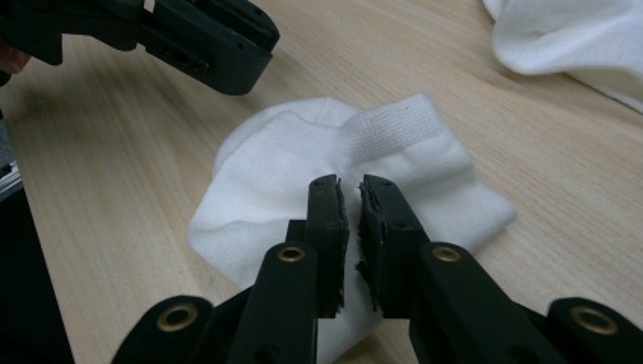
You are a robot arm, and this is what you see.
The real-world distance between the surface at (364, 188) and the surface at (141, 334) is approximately 0.058 m.
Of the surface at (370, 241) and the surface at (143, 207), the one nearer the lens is the surface at (370, 241).
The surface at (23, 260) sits 0.219 m from the camera.
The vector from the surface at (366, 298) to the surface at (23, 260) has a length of 0.251 m.
